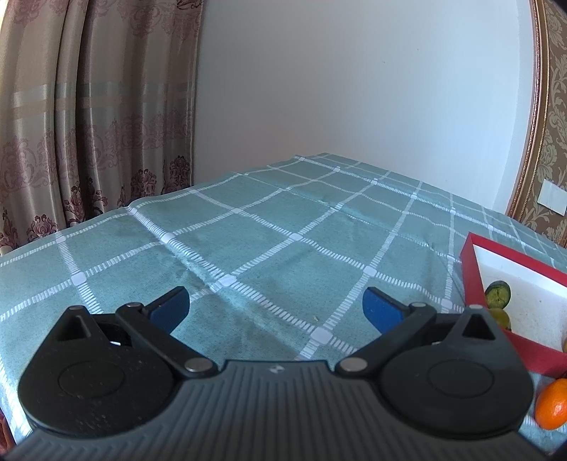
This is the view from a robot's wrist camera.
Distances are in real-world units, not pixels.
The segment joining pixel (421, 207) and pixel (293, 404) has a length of 0.474m.
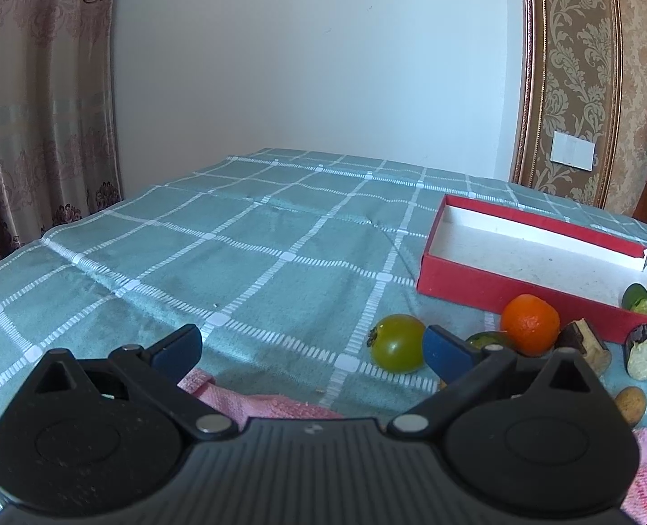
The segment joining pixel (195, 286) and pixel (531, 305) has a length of 0.239m.
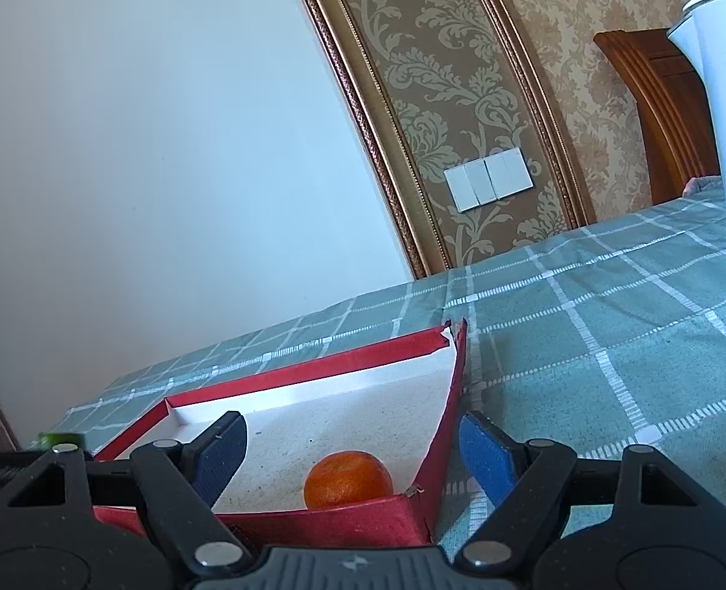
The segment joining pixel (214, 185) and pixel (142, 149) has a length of 0.201m.
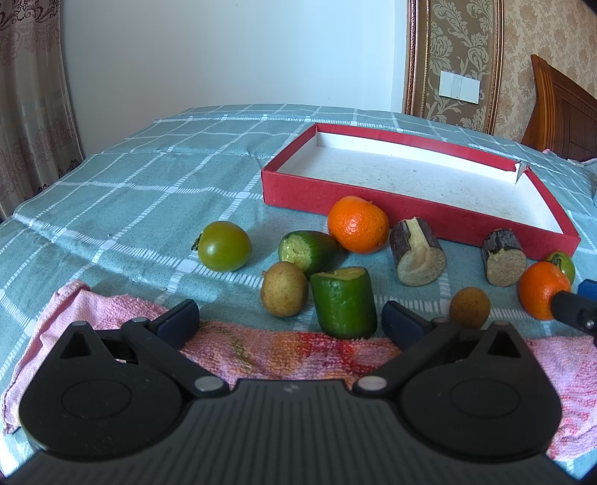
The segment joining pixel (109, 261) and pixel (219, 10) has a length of 0.861m.
